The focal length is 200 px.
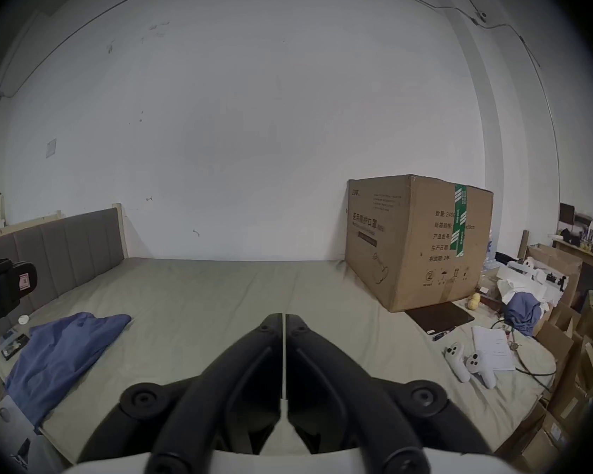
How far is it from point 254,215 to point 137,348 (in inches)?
35.00

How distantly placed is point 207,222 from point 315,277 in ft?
2.292

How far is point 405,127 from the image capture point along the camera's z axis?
1054 millimetres

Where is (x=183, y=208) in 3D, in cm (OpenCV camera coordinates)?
(-68.3, -17.1, 107.3)

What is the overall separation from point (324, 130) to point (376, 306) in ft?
3.108

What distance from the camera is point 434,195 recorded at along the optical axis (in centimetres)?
57.2

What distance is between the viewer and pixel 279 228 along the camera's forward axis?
3.807 feet

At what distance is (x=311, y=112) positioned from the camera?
1.008 meters

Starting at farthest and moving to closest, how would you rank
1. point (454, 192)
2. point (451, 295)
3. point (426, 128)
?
1. point (426, 128)
2. point (451, 295)
3. point (454, 192)

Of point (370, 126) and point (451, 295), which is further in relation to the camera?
point (370, 126)

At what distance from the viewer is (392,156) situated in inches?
43.38

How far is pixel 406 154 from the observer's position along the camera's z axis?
109.9cm

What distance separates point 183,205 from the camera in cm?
106.8

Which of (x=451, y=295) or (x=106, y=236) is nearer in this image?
(x=451, y=295)

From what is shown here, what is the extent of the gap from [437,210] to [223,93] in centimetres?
123.6

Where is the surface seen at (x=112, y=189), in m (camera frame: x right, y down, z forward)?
(-1.274, -0.328, 0.968)

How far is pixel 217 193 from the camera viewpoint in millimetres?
1077

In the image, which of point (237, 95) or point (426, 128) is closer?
point (237, 95)

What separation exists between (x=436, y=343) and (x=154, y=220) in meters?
1.528

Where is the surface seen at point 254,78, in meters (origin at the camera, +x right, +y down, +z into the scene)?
(-0.232, -0.943, 0.924)

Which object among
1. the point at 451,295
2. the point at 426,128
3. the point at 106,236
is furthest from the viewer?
the point at 426,128

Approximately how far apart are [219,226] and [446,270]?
1165 mm

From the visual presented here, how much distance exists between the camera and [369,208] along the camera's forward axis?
0.882 m
